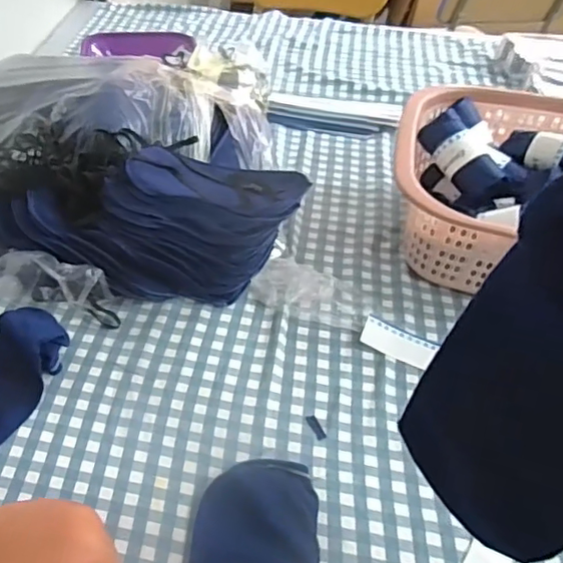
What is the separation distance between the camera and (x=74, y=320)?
1.725 feet

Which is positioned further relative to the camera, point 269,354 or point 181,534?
point 269,354

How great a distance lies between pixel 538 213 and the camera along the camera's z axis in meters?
0.200

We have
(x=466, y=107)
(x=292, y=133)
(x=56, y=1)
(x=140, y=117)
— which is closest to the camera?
(x=140, y=117)

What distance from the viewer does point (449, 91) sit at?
2.348 ft

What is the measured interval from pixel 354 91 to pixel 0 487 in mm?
781

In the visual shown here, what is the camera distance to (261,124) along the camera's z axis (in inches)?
26.23

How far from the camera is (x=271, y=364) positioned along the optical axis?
1.725 ft

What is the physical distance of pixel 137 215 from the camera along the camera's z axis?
53.9 cm

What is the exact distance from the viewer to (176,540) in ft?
1.290

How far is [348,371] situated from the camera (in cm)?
54.0

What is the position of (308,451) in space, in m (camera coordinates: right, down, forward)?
(0.017, 0.141, 0.470)

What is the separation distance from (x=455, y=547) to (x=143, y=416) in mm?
254

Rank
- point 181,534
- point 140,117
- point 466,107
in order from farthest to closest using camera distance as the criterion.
point 466,107 > point 140,117 > point 181,534

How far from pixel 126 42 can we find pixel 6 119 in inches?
18.41

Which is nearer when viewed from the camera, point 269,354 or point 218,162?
point 269,354

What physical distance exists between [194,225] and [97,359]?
0.510ft

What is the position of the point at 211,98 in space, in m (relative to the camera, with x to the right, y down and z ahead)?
(-0.086, -0.202, 0.644)

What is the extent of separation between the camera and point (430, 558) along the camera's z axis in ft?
1.396

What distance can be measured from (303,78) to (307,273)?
48.5 cm

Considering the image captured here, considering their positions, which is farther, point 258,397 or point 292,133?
point 292,133

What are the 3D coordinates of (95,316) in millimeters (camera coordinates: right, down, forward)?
(-186, 34, 528)

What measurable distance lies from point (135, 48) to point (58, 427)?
74.6cm
